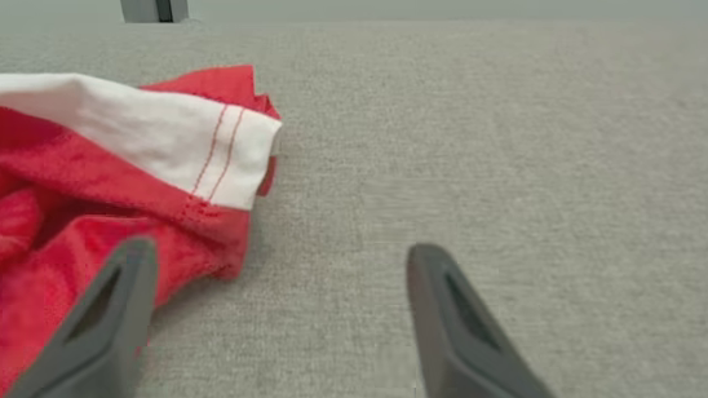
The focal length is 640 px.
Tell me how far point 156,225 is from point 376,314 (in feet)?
0.222

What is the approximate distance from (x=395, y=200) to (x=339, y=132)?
0.051 meters

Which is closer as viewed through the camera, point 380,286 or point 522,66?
point 380,286

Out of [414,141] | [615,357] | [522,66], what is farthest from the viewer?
[522,66]

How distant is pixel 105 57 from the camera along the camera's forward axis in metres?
0.325

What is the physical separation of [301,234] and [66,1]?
559 millimetres

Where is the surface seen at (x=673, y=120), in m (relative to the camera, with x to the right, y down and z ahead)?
(0.136, -0.033, 0.286)

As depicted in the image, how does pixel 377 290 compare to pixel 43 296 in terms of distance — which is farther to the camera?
pixel 377 290

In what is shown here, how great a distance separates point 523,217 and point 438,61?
0.433ft

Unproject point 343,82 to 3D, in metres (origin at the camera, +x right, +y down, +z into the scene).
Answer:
(-0.006, -0.055, 0.302)

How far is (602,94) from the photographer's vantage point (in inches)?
11.98

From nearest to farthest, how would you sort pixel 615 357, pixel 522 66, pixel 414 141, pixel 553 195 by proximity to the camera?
pixel 615 357 → pixel 553 195 → pixel 414 141 → pixel 522 66

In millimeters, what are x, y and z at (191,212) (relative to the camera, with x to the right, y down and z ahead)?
(-43, 3, 166)

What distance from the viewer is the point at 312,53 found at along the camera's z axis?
335mm

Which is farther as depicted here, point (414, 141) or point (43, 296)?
point (414, 141)

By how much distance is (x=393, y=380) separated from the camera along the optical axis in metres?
0.168

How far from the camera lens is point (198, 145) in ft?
0.550

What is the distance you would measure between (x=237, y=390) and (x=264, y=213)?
0.072 meters

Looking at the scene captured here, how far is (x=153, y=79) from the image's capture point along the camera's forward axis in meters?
0.298

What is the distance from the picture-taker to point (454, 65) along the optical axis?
32.8 centimetres

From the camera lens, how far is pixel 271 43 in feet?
1.139

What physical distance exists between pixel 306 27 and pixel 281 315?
0.235 meters

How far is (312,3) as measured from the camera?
0.665 meters
